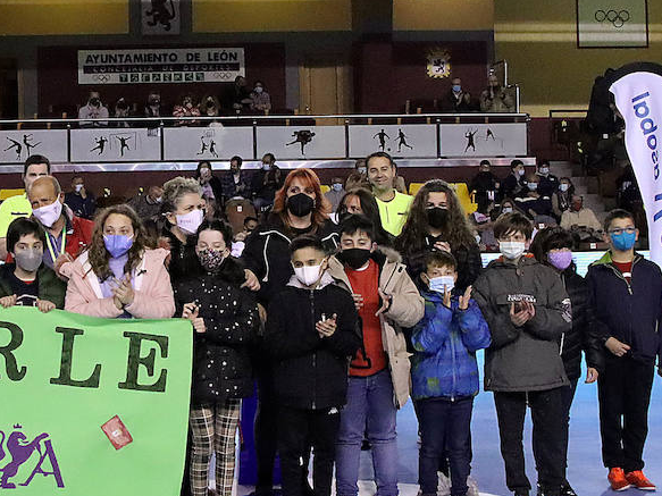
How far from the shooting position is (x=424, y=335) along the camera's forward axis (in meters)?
6.82

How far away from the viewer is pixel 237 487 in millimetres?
7809

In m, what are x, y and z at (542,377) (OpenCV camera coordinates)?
(1.12, 0.69, 6.96)

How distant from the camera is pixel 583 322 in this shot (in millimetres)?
7644

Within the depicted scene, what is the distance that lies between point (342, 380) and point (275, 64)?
24.9 m

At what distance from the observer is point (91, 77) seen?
98.9 ft

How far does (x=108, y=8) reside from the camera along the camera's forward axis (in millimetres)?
30115

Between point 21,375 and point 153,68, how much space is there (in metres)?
24.6

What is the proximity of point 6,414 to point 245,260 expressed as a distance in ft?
5.19

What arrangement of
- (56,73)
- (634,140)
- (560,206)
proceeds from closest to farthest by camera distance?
(634,140) < (560,206) < (56,73)

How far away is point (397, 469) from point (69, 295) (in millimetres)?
2848

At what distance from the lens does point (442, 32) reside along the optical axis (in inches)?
1180

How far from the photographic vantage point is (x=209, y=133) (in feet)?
79.4

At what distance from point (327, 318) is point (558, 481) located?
1.74 meters

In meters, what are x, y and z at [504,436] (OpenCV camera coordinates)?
(0.94, 1.03, 7.08)

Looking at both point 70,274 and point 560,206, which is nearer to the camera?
point 70,274

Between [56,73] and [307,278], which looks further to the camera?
[56,73]

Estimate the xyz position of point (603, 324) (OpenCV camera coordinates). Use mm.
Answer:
(1586, 441, 7646)

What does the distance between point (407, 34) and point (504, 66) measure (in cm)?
237

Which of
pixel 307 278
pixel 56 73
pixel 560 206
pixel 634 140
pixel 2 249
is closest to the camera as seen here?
pixel 307 278

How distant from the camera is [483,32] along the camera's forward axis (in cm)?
3030

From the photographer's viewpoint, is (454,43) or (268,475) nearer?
(268,475)

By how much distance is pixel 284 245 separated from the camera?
22.7 ft
